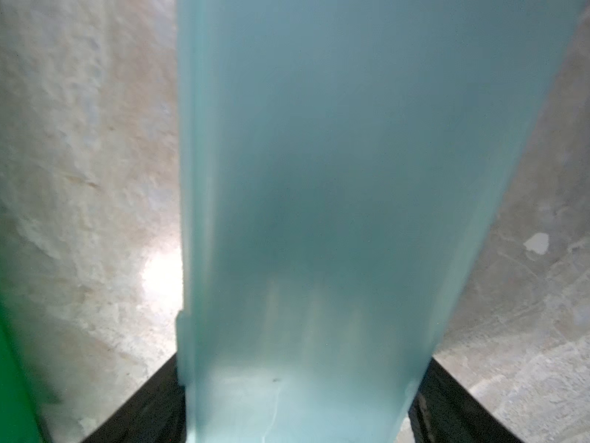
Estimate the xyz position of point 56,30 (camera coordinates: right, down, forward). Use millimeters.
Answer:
(-58, -44, 60)

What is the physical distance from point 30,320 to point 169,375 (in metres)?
0.061

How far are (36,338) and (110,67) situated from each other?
0.101 metres

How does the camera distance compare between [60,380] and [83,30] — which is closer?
[83,30]

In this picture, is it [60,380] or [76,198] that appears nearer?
[76,198]

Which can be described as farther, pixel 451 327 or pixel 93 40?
pixel 451 327

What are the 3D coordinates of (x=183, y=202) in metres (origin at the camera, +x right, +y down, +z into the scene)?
(-0.034, -0.006, 0.075)

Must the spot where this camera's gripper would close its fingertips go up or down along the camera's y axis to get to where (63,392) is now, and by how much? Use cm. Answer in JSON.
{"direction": "down", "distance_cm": 1.9}

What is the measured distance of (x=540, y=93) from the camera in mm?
70

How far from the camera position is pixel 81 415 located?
114mm

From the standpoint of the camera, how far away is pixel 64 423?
0.115 m

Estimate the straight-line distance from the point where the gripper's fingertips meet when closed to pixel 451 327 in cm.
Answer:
6.2

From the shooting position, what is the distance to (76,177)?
0.074 meters

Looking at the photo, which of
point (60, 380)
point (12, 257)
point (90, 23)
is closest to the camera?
point (90, 23)

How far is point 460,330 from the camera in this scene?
0.099 metres

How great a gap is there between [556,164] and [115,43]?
12.8 cm

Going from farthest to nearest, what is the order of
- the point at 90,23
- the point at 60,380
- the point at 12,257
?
the point at 60,380 → the point at 12,257 → the point at 90,23

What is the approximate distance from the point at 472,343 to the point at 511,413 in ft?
0.170

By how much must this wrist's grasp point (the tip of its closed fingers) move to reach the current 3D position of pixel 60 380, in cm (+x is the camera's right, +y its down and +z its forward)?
(-9.9, 1.3, 0.9)

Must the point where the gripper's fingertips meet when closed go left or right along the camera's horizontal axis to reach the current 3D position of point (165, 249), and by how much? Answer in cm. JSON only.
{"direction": "left", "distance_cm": 4.3}

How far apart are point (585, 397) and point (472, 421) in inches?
4.24

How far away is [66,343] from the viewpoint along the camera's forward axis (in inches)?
3.83

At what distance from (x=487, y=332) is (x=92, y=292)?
0.152 meters

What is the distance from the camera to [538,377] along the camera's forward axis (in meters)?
0.111

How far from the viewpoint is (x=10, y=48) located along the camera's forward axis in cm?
6.1

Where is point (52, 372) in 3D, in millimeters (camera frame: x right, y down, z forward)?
(-101, 59, 102)

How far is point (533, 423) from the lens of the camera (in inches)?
4.81
